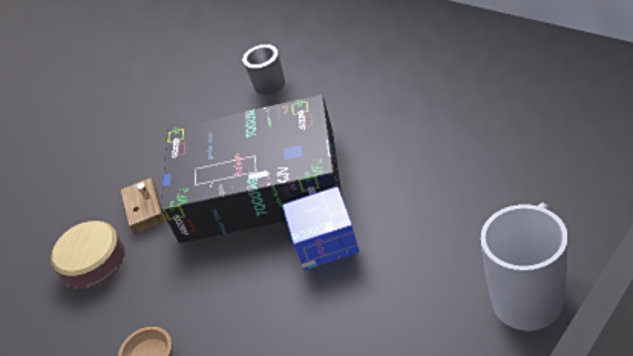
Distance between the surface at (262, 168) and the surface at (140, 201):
7.3 in
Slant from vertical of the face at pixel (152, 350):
90 deg
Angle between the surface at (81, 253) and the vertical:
90 deg
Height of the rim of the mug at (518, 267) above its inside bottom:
4.0 in
